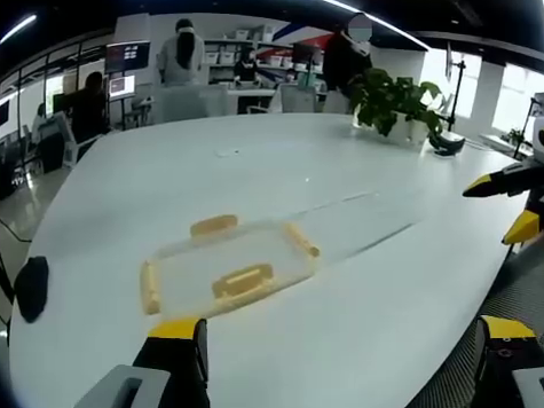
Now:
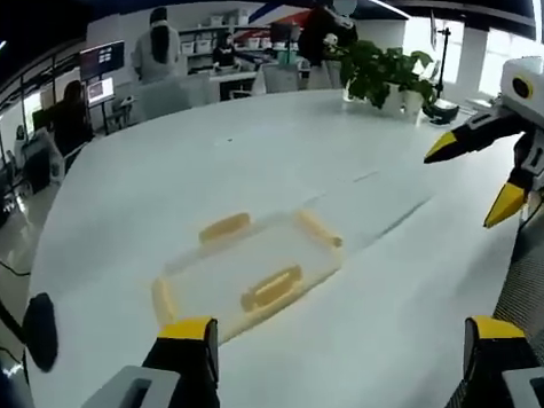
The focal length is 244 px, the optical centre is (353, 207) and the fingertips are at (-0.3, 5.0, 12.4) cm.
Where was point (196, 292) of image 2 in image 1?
[177, 276]
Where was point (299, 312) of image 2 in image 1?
[266, 307]
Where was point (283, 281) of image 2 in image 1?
[253, 276]
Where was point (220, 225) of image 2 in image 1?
[210, 222]
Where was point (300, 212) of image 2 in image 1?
[288, 223]
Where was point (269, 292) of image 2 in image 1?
[239, 284]
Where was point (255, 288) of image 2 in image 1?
[227, 277]
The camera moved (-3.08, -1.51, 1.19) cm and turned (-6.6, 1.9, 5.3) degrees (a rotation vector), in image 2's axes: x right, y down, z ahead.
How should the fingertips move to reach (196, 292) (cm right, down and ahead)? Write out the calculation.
Match in image 1: (177, 276)
Lens distortion: too large to triangulate
Depth by eye ≈ 18.4 cm
Right of the camera ≈ -14.7 cm
Down from the camera ≈ 8.0 cm
Offset = (right, down, depth) - fingertips = (-14.7, 8.0, 18.4) - (-0.3, 5.0, 12.4) = (-14.4, 3.0, 6.0) cm
Would the fingertips close on that exact spot? no
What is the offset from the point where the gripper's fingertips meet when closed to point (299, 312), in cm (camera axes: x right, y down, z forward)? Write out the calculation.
Match in image 1: (266, 307)
Lens distortion: too large to triangulate
Depth by eye ≈ 19.1 cm
Right of the camera ≈ -4.6 cm
Down from the camera ≈ 8.9 cm
Offset = (right, down, depth) - fingertips = (-4.6, 8.9, 19.1) - (-0.3, 5.0, 12.4) = (-4.3, 3.9, 6.7) cm
Would the fingertips close on that exact spot? no
